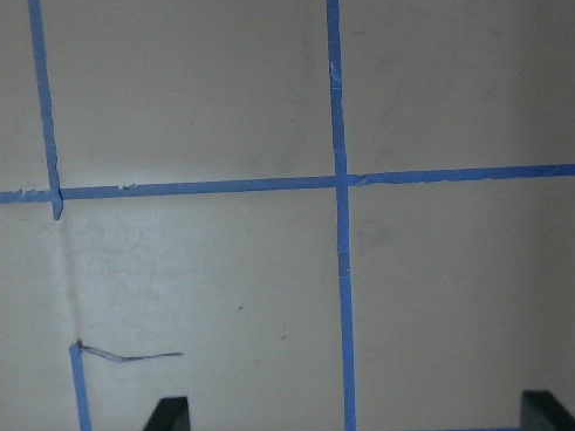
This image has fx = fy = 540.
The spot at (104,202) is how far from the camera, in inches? 18.8
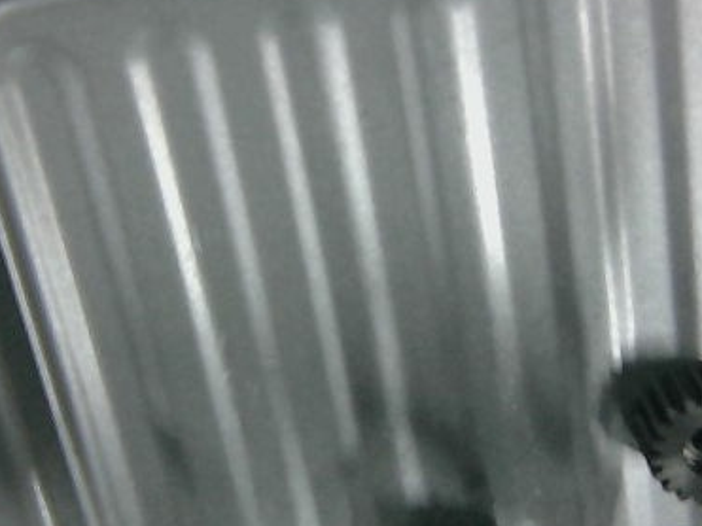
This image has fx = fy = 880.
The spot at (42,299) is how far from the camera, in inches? 5.9
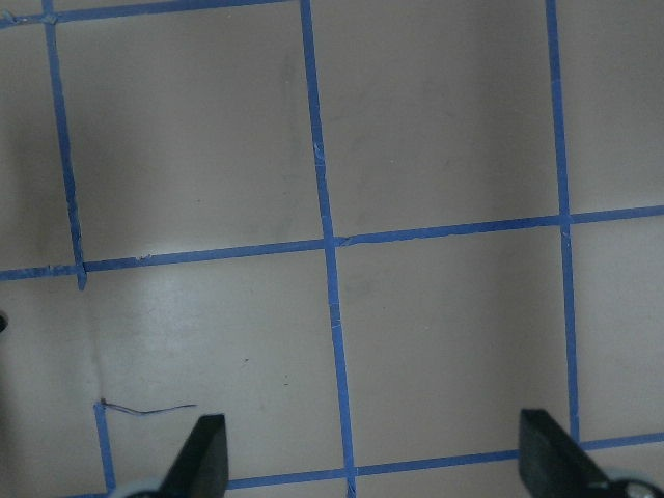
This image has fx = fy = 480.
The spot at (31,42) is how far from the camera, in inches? 17.9
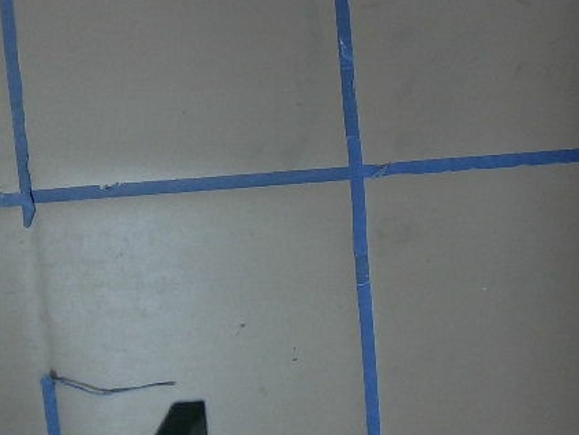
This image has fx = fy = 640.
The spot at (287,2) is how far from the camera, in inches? 18.0
